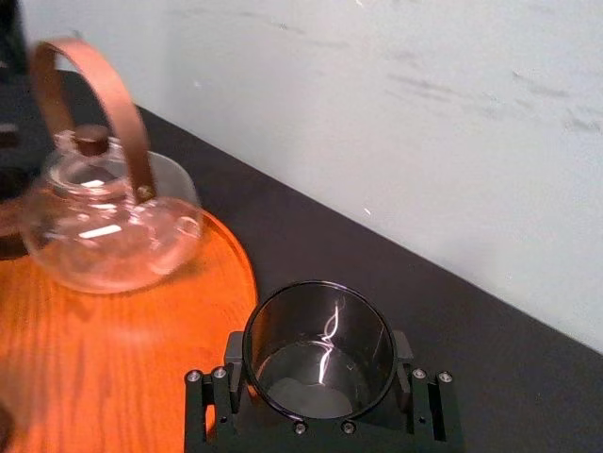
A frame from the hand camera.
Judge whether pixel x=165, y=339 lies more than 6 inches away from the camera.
yes
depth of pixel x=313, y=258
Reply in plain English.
Pixel x=313, y=258 has a depth from the camera of 14.9 inches.
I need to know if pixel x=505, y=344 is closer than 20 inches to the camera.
yes
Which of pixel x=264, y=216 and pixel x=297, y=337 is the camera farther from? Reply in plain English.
Comparing how far pixel x=264, y=216 and pixel x=297, y=337 are from the camera, the farther is pixel x=264, y=216.
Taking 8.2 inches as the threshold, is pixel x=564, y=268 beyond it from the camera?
yes
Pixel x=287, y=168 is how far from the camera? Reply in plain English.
From the viewpoint of this photo, pixel x=287, y=168 is 18.4 inches away.
